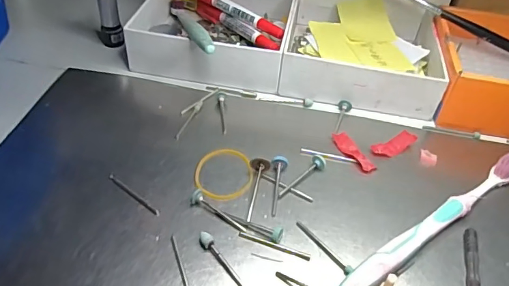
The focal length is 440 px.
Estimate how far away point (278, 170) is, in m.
0.279
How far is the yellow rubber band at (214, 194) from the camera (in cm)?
29.3
